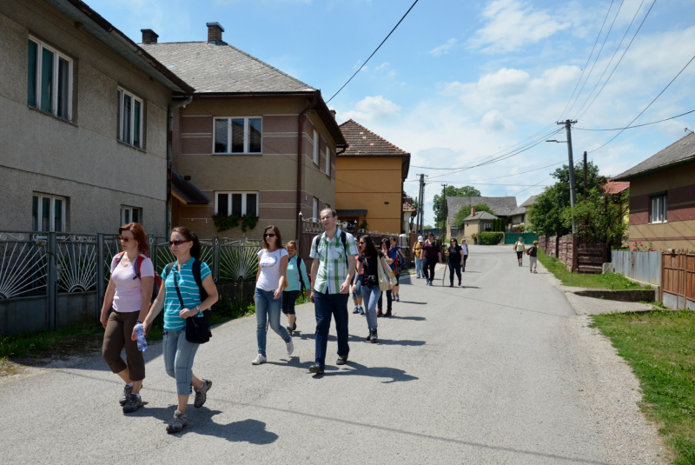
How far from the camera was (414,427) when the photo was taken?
4.72 meters

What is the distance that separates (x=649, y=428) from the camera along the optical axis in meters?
4.83

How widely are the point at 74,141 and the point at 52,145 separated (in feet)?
2.25

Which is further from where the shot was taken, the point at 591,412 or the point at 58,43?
the point at 58,43

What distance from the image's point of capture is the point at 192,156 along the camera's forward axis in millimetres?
19719

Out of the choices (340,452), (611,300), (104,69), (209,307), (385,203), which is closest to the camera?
(340,452)

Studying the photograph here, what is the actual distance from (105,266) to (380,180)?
83.9 feet

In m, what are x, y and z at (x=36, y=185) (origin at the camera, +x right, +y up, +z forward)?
(-5.45, 0.82, 10.06)

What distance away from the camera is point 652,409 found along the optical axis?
5.33 meters

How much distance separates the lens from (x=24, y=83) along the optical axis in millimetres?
9617

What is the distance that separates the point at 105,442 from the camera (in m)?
4.27

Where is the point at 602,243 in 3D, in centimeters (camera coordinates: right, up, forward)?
(1203, -53, 2706)

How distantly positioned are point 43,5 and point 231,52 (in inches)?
498

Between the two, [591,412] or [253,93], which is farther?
[253,93]

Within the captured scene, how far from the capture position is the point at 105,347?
5.04 metres

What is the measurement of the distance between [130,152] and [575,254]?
853 inches

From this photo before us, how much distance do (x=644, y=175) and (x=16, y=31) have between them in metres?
24.1

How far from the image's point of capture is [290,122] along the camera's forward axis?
19391mm

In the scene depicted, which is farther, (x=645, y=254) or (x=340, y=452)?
(x=645, y=254)

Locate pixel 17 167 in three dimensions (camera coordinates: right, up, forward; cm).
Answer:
(-550, 109, 956)

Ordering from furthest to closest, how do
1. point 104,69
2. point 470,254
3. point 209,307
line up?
1. point 470,254
2. point 104,69
3. point 209,307

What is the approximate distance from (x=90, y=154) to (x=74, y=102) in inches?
41.5

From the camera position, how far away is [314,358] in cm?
741
